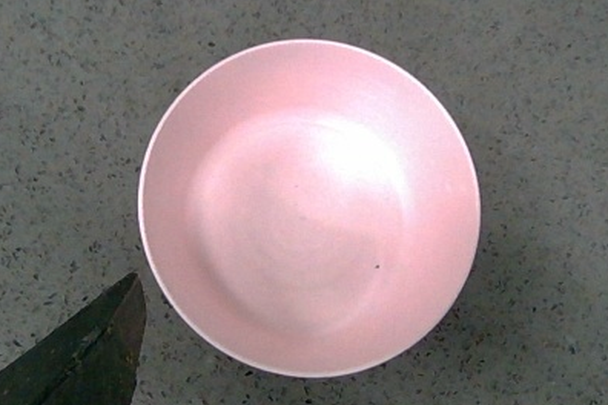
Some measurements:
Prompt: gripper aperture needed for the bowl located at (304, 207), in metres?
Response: Around 0.120 metres, I'd say.

